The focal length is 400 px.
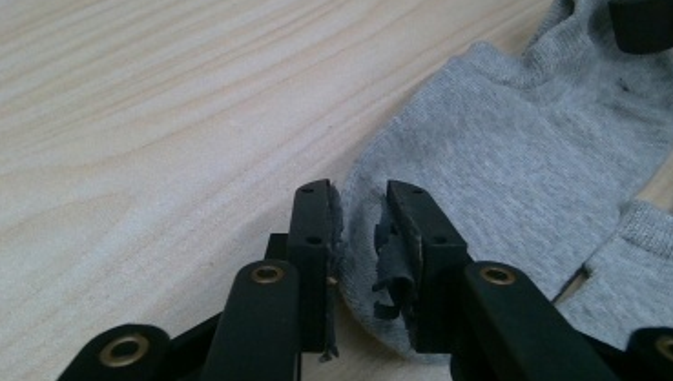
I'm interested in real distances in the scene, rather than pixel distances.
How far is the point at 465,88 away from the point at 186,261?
0.350 ft

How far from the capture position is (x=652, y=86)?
0.529 ft

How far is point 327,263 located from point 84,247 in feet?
0.250

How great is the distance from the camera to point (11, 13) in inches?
5.55

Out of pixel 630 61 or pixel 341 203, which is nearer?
pixel 341 203

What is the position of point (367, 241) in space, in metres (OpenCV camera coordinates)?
(0.008, 0.013, 0.099)

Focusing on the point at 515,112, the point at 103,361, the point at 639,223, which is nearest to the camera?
the point at 103,361

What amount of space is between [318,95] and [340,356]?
0.289 feet

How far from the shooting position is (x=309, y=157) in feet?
0.431

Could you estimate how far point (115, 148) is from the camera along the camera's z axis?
0.403 ft

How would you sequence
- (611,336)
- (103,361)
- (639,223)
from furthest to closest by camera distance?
(639,223) > (611,336) > (103,361)

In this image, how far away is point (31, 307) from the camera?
0.099 m

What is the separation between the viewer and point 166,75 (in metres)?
0.138

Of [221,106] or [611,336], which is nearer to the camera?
[611,336]

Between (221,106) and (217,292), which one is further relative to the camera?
(221,106)

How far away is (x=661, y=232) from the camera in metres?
0.115

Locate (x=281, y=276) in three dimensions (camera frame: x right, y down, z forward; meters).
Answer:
(-0.010, 0.015, 0.070)

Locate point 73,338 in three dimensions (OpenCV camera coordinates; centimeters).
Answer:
(-6.7, 3.8, 9.7)

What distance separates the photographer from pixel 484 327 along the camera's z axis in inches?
2.42

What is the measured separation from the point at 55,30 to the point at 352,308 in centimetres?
14.6

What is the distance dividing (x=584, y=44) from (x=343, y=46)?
9.4cm

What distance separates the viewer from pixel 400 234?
89 mm

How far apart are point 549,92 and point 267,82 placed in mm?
105
